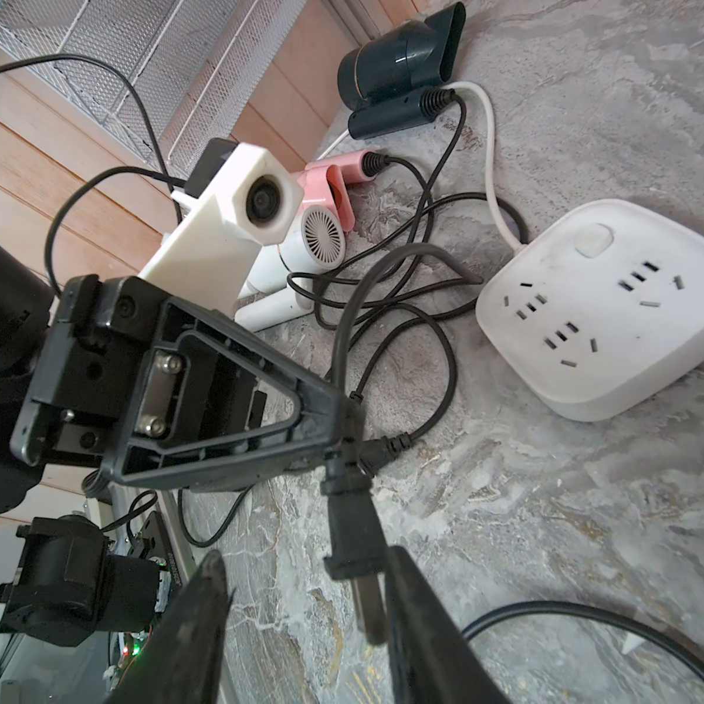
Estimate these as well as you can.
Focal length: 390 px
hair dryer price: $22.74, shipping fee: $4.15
**how to center the jaws on the white square power strip seen at column 610, row 305? left or right, up or down, how much**
right by 0.151 m, then up by 0.017 m

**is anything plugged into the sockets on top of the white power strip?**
no, the sockets on top are all empty.

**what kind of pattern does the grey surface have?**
marble-like veining

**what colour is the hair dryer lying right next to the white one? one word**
pink

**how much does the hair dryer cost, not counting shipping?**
$22.74

**How far forward along the gripper's pointing direction does the white square power strip seen at column 610, row 305 sit relative to the gripper's fingertips?**
0.124 m

